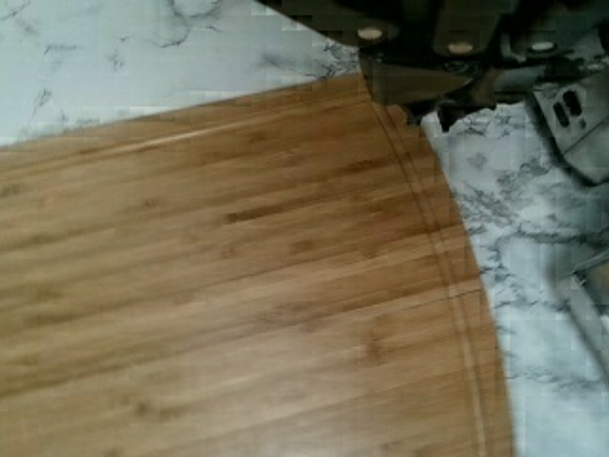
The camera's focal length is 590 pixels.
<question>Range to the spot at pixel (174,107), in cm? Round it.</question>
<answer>42 centimetres</answer>
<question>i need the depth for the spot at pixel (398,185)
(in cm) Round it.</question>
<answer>39 centimetres</answer>
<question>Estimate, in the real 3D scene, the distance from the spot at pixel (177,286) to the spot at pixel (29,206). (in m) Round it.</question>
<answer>0.11 metres</answer>
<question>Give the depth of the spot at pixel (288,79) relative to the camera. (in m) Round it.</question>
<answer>0.43 metres</answer>
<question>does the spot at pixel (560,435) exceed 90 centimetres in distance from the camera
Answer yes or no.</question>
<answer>no</answer>
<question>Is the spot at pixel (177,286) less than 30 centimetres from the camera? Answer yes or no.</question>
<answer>no</answer>
